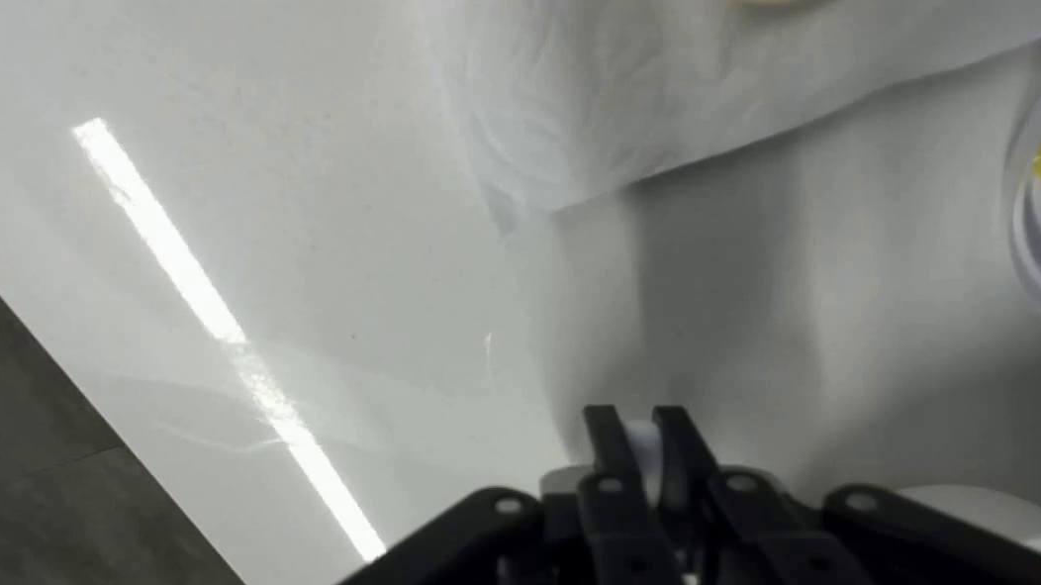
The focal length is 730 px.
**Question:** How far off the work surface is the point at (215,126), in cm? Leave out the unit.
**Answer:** 0

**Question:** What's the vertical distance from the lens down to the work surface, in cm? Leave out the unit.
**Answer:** 17

